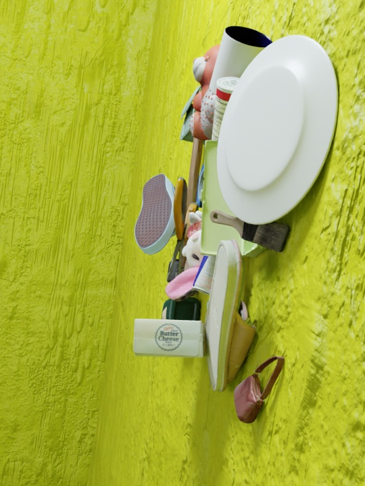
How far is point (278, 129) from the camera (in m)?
0.780
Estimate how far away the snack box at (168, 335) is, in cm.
102.4
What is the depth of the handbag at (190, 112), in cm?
131.0
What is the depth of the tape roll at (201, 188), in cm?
127.2
